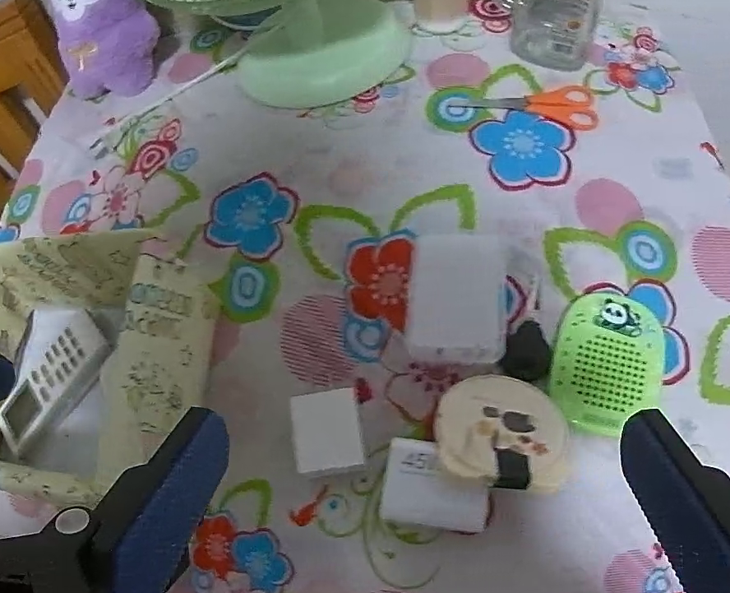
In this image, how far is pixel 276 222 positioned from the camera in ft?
1.225

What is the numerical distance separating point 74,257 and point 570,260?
33.0 centimetres

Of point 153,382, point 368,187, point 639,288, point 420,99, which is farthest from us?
point 420,99

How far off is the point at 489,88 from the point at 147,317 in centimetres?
33.3

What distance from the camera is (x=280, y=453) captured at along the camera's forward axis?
30.0cm

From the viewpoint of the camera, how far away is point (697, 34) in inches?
18.75

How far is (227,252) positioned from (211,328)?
0.214 feet

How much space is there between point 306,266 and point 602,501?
9.76 inches

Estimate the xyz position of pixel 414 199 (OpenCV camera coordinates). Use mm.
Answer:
(36, -71, 366)

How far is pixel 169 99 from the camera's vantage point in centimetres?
47.4

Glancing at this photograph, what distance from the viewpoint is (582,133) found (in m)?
0.371

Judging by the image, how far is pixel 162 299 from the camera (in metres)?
0.271

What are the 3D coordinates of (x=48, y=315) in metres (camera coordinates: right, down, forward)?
(-0.266, 0.018, 0.363)

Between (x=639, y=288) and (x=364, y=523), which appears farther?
(x=639, y=288)

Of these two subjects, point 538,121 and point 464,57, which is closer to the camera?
point 538,121

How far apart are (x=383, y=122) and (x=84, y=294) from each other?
27.4 centimetres

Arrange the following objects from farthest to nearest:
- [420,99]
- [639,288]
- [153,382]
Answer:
[420,99] → [639,288] → [153,382]

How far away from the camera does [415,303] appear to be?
0.978ft

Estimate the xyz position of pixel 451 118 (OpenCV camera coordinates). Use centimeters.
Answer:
(7.0, -14.8, 39.8)

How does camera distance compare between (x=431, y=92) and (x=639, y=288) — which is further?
(x=431, y=92)

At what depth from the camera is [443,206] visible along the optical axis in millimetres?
359

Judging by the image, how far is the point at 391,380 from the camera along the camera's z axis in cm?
30.8

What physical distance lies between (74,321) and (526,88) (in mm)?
417
